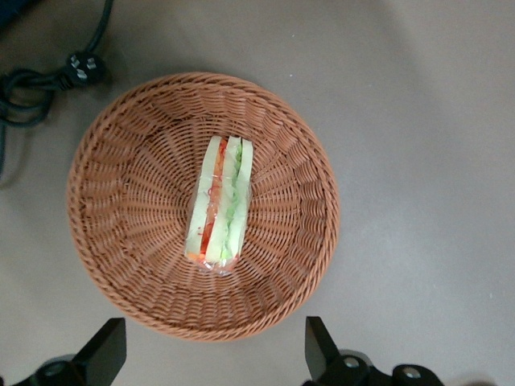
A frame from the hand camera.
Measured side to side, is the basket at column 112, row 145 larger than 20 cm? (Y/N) Y
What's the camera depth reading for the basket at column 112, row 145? Approximately 34.4 cm
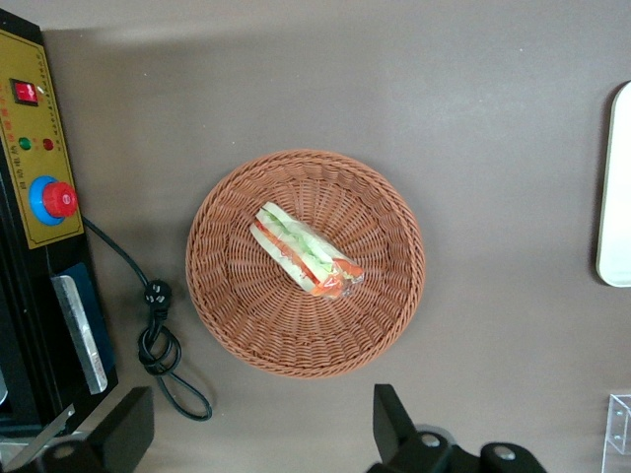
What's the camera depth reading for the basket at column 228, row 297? Approximately 52.4 cm
